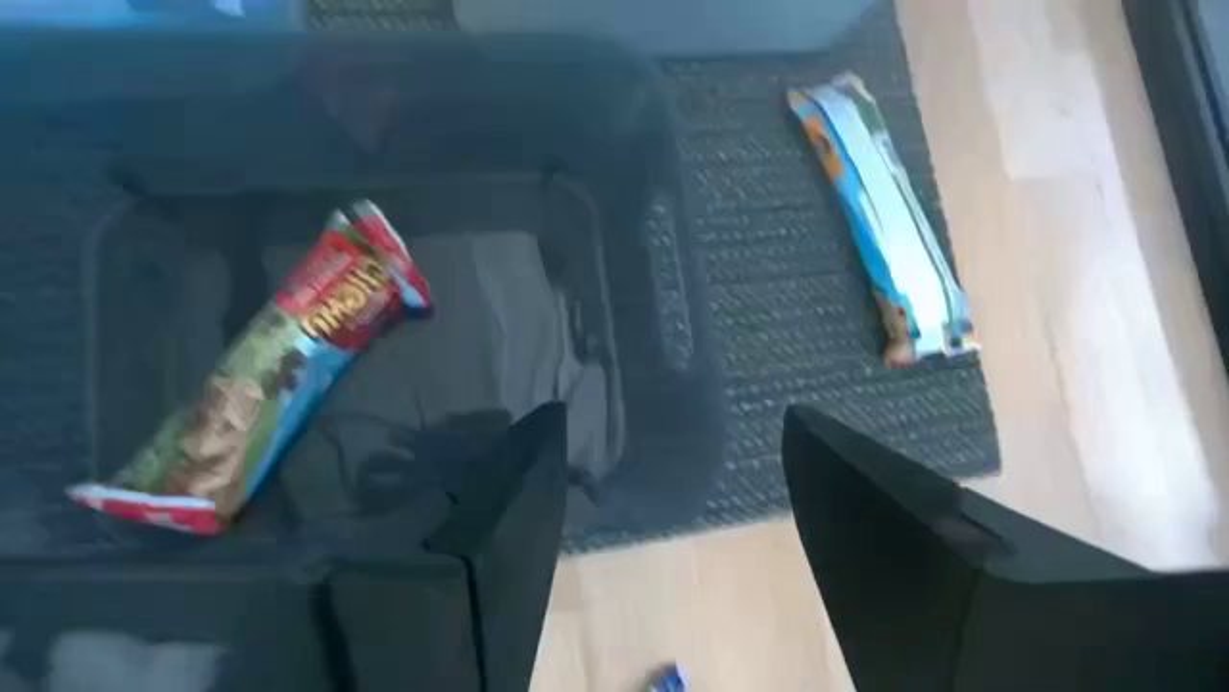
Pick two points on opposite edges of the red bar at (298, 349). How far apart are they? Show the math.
Real size ≈ 11.7 cm
Edge pixels: (137, 519), (402, 241)
Apparent size = sqrt((402 - 137)^2 + (519 - 241)^2) = 384 px
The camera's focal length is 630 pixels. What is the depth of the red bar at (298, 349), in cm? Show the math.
Depth = focal length * real size / apparent size = 630 * 11.7 / 384 = 19.2 cm
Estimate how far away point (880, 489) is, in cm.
7.6
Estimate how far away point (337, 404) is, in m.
0.219
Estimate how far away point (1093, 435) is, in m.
0.288
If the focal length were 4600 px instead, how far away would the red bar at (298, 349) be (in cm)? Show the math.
Depth = focal length * real size / apparent size = 4600 * 11.7 / 384 = 140.2 cm
